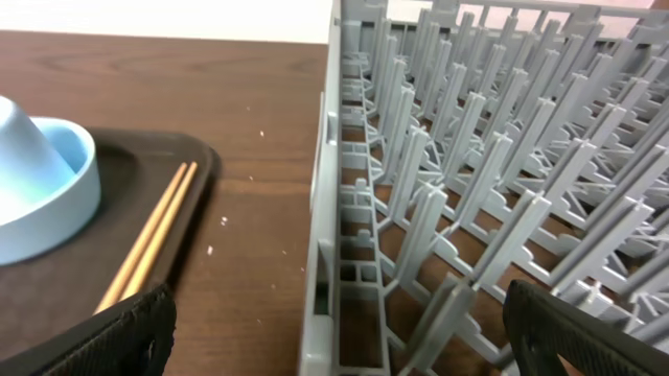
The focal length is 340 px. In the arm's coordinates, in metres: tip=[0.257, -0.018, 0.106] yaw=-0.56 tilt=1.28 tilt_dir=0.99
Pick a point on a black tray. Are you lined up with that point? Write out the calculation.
Black tray: at (54, 285)
Where the gripper would land if lowered straight down: (328, 339)
Gap right in the image ≈ -0.173 m
Gap up in the image ≈ 0.071 m
Image right, in the arm's axes = (cos(yaw), sin(yaw)) = (cos(-0.56), sin(-0.56)) = (0.847, -0.531)
Image up, in the arm's axes = (-sin(yaw), cos(yaw)) = (0.531, 0.847)
Move = gap right × image right + gap up × image up = -0.173 × (0.847, -0.531) + 0.071 × (0.531, 0.847) = (-0.109, 0.152) m
New position = tip + move = (0.257, -0.018) + (-0.109, 0.152) = (0.148, 0.134) m
Distance to move = √((-0.109)² + 0.152²) = 0.187 m
Lined up (within 0.02 m)? 0.187 ≥ 0.02, so no
